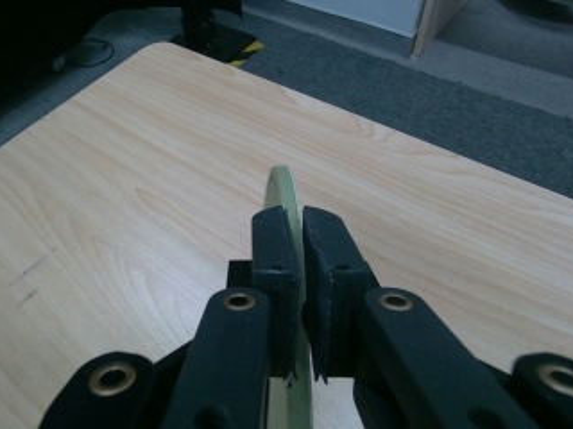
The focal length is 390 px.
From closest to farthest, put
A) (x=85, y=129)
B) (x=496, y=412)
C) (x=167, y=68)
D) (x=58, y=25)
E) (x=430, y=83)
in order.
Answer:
(x=496, y=412)
(x=85, y=129)
(x=167, y=68)
(x=58, y=25)
(x=430, y=83)

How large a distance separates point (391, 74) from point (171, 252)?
1.25 meters

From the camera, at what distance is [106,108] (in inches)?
15.51

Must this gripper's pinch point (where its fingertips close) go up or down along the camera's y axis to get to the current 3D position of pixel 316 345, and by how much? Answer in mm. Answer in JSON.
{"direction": "down", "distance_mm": 21}

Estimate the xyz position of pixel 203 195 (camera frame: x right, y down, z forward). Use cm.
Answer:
(-7.0, -1.6, 32.4)

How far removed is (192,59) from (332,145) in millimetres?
205

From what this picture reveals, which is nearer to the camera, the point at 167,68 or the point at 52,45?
the point at 167,68

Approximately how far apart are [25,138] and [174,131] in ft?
0.50

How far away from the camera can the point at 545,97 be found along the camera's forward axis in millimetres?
1256

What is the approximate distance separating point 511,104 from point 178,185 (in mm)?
1241

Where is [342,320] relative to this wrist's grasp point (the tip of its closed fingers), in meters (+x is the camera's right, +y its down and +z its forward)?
(0.010, 0.014, -0.036)

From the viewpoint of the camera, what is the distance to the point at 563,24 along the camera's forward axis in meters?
1.48

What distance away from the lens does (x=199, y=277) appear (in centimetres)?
28.0

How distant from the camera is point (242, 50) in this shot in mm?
1433

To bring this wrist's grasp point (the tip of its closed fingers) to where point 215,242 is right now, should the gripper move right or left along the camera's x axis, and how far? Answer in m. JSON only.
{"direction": "left", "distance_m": 0.056}

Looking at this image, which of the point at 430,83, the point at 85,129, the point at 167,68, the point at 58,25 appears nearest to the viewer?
the point at 85,129

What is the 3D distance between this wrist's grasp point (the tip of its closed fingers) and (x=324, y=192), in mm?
214

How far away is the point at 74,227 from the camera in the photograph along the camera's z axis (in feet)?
1.01

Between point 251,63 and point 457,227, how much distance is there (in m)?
1.27

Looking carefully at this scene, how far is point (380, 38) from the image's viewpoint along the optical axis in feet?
4.79

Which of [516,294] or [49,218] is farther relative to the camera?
[49,218]

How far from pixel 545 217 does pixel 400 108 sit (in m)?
1.01

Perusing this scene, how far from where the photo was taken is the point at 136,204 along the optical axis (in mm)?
320

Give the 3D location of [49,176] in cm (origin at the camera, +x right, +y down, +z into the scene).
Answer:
(-21.8, -3.5, 34.1)

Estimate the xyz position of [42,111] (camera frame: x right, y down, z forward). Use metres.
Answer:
(-0.852, -0.360, 1.293)

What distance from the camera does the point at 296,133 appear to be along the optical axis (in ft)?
1.19

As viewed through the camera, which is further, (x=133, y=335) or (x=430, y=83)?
(x=430, y=83)
